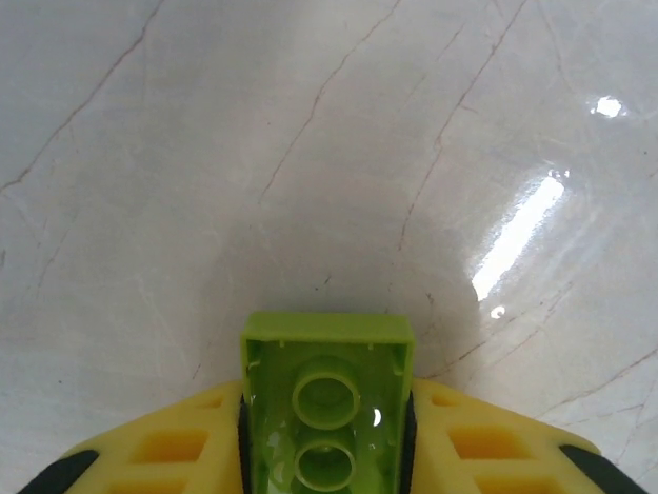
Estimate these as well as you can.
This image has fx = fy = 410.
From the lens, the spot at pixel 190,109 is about 3.0 inches away.
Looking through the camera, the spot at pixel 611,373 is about 3.5 inches away.
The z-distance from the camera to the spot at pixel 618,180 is 3.1 inches.
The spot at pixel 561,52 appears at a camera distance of 2.8 inches.
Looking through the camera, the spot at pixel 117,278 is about 3.4 inches away.
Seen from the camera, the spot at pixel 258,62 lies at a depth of 2.9 inches.
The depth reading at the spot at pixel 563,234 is 3.2 inches.
